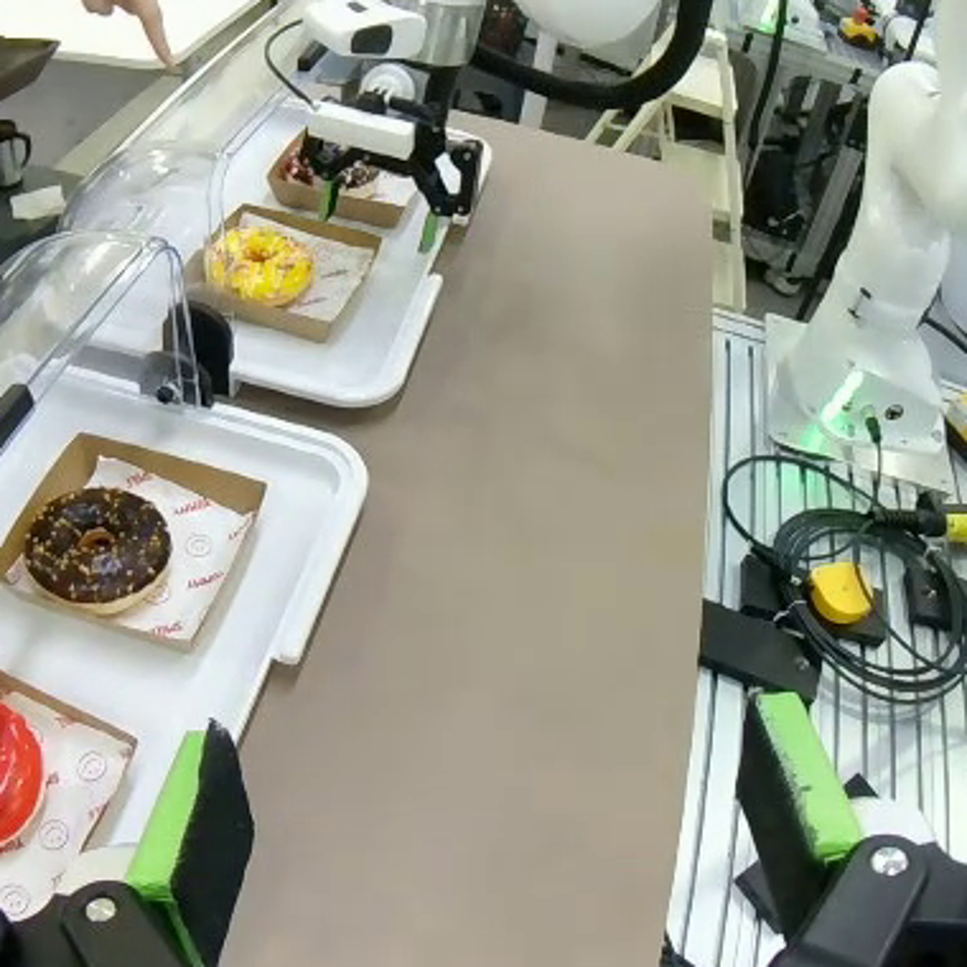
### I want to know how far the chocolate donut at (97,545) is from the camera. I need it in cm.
56 centimeters

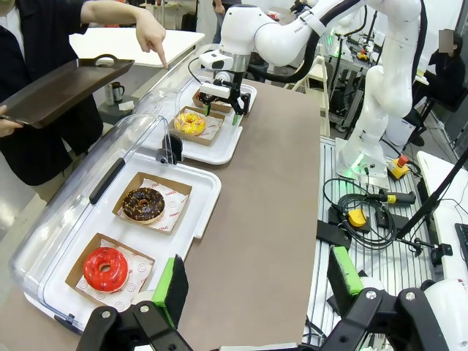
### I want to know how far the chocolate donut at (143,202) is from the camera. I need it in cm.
56 centimeters

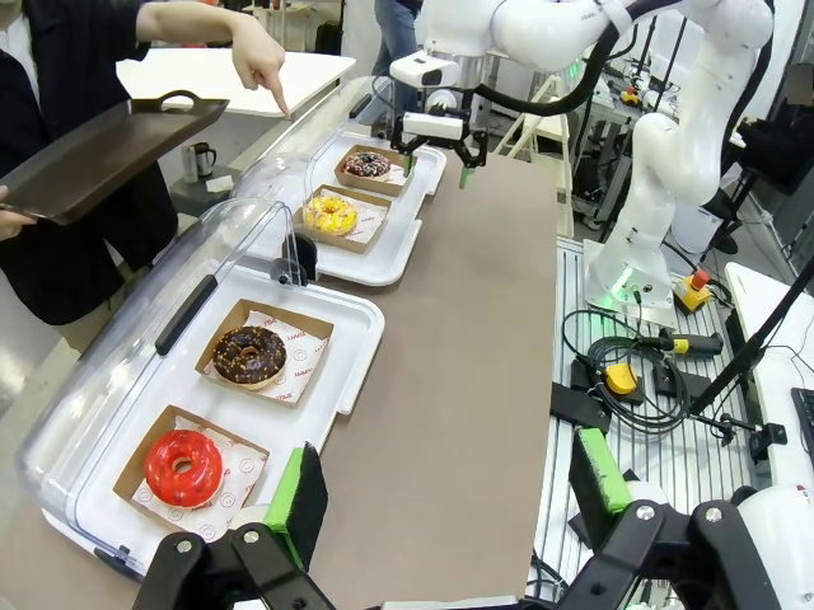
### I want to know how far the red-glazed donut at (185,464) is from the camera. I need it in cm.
45 centimeters

